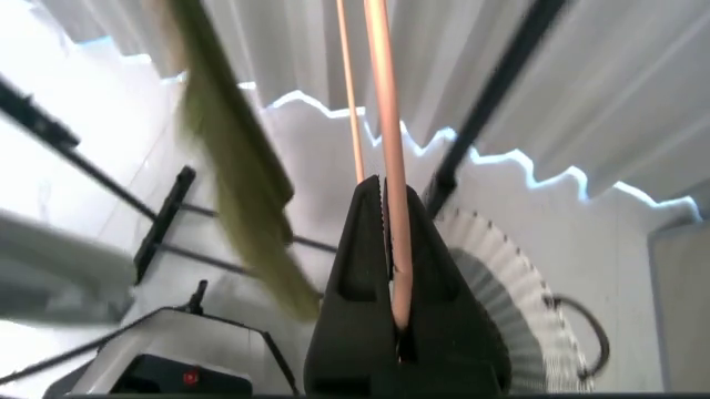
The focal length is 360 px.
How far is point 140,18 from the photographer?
114.2 cm

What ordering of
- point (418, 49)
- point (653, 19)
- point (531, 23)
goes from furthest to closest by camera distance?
point (418, 49) → point (653, 19) → point (531, 23)

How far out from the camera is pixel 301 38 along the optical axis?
1093 mm

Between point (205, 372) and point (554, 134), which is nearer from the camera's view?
point (205, 372)

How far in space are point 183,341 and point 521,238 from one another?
3.402 feet

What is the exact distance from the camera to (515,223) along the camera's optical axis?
3.985 feet

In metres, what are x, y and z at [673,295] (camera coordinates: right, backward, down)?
(0.985, -1.087, 0.299)

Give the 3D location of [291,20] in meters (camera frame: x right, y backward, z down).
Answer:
(-0.180, -1.041, -0.518)

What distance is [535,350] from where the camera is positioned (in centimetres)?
77.1

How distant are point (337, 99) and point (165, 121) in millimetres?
629

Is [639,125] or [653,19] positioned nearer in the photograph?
[653,19]

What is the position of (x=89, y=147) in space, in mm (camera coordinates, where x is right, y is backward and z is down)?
(-915, -1232, -175)

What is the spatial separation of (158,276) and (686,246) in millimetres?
1627

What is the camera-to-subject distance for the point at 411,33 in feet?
3.07

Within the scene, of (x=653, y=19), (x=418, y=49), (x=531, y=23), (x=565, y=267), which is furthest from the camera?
(x=565, y=267)

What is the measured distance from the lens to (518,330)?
814mm

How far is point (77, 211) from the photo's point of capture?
114.4cm

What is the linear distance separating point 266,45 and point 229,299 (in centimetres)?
78.6

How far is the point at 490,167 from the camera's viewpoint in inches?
50.42

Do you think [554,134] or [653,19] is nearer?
[653,19]

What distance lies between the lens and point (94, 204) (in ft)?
3.80

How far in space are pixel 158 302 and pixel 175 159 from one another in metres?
0.48

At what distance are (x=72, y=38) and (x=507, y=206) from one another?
1.74 m
